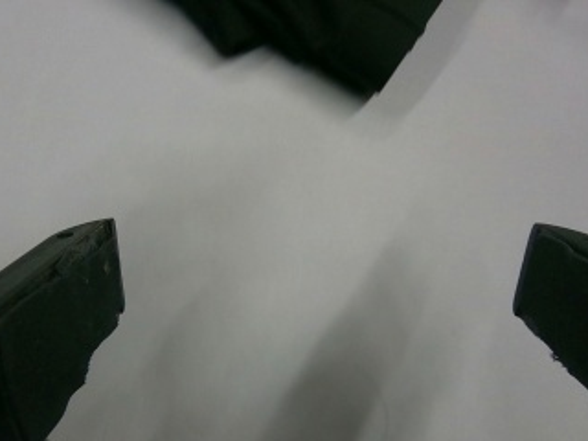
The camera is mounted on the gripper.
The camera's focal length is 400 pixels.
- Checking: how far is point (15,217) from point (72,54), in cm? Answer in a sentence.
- distance from point (15,217) to point (72,54) is roughly 7.5 centimetres
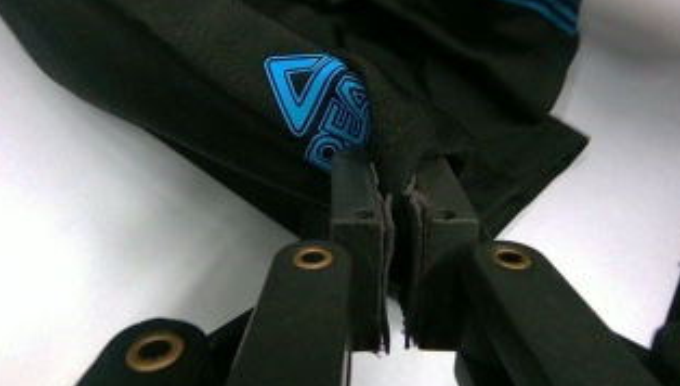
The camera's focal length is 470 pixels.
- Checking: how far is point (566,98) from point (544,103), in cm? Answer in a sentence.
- distance from point (566,98) to point (544,103) is roughly 3.3 centimetres
